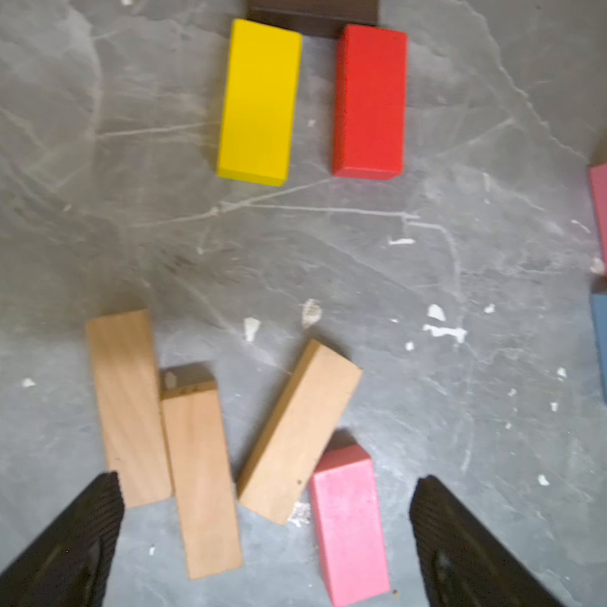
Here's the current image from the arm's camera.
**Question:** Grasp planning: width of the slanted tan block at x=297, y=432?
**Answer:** 29 mm, roughly.

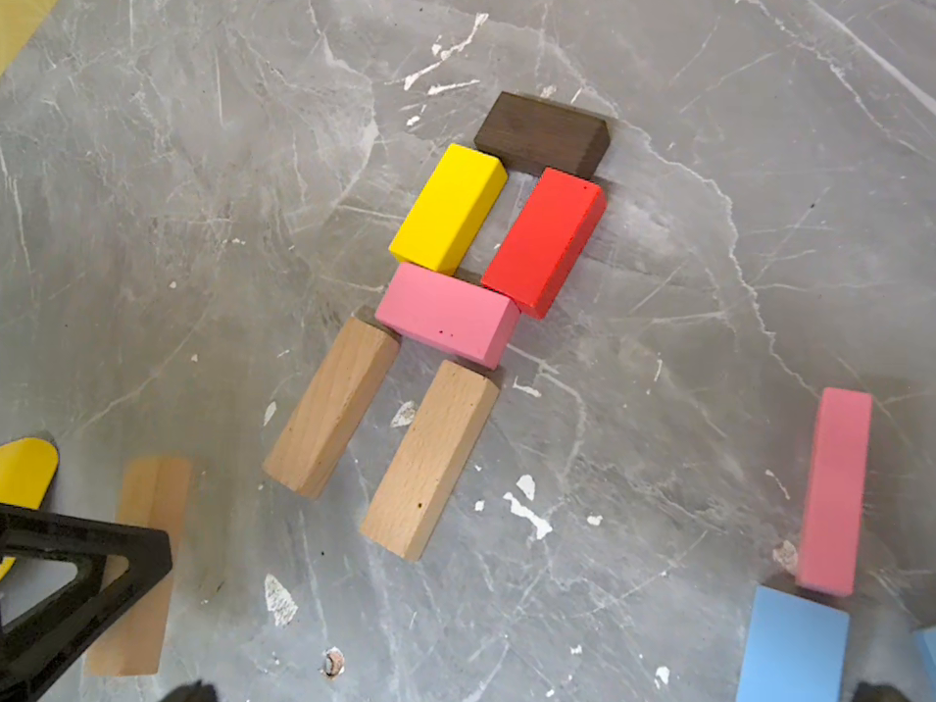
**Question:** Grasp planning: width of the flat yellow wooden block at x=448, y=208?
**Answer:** 34 mm, roughly.

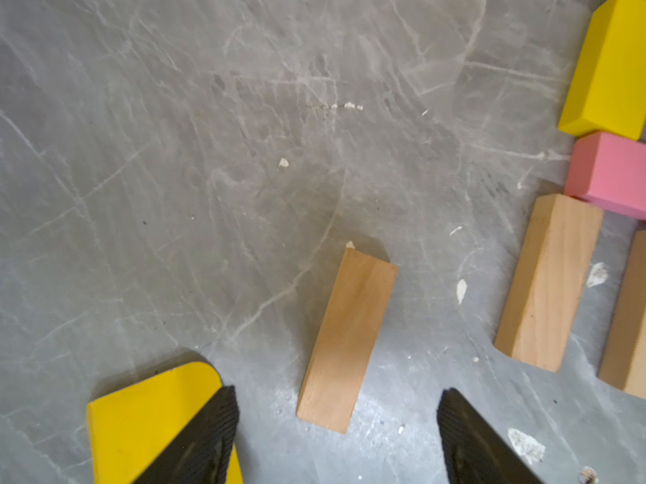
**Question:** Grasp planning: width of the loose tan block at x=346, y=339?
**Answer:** 26 mm, roughly.

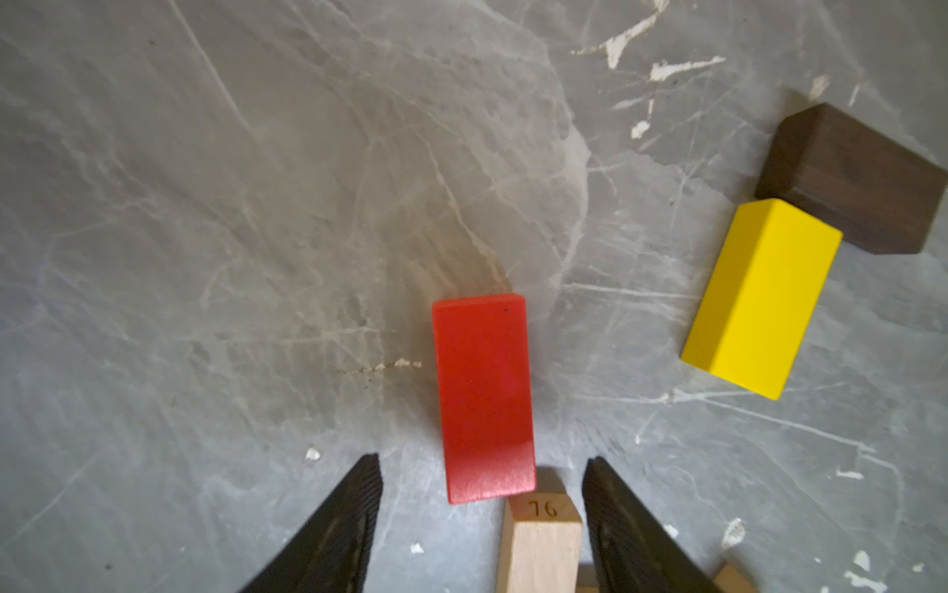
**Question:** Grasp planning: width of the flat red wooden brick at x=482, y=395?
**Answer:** 29 mm, roughly.

